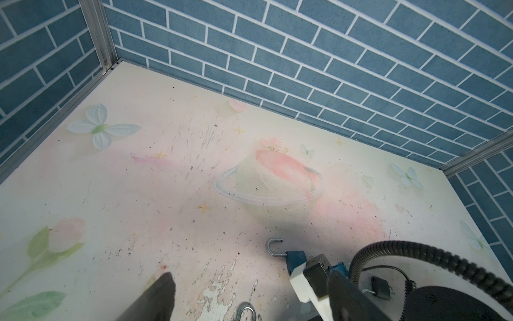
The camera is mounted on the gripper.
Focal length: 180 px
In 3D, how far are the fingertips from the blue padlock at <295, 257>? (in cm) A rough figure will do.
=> 26 cm
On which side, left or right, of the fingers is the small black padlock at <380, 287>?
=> right
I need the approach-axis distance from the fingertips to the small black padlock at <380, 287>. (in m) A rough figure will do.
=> 0.15 m
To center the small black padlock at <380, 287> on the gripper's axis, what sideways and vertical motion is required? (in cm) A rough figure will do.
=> 25 cm to the right; 24 cm down
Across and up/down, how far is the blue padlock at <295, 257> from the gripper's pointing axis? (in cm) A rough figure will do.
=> 9 cm to the right; 18 cm down
